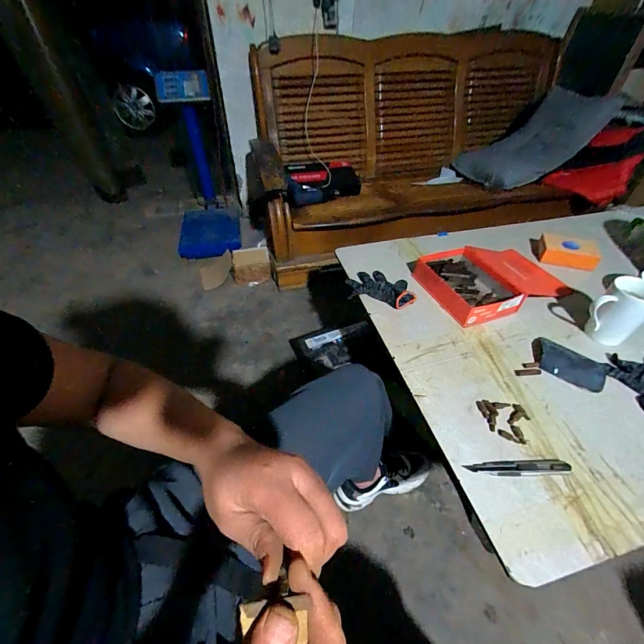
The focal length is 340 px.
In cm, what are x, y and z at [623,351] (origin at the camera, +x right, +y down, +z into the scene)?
(60.5, 6.0, 67.4)

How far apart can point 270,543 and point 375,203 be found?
4.652ft

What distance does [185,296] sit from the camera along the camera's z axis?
1494mm

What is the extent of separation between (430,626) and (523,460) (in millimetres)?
472

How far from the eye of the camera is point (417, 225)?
1.39 m

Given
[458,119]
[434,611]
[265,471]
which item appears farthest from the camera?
[458,119]

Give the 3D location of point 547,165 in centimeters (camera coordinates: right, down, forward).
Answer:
(104.5, -72.2, 155.5)

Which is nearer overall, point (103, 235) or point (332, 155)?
point (332, 155)

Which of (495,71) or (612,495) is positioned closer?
(612,495)

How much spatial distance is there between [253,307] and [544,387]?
3.537ft

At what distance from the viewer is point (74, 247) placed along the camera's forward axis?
5.850 feet

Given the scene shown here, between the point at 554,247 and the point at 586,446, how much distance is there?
1.831ft

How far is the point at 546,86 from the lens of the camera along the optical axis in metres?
1.65

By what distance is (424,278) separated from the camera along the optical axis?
82.3cm

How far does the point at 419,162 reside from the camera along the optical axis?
170.5 cm

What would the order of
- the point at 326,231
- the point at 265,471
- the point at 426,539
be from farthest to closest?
the point at 326,231 > the point at 426,539 > the point at 265,471

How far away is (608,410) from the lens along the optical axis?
58.5cm

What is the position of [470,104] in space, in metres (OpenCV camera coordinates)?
(0.736, -1.078, 1.665)

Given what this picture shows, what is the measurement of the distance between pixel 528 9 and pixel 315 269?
1.47m

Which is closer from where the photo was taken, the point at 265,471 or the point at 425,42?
the point at 265,471

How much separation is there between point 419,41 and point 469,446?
1614mm

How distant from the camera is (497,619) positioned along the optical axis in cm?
71.1

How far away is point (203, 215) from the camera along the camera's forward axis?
1866 millimetres
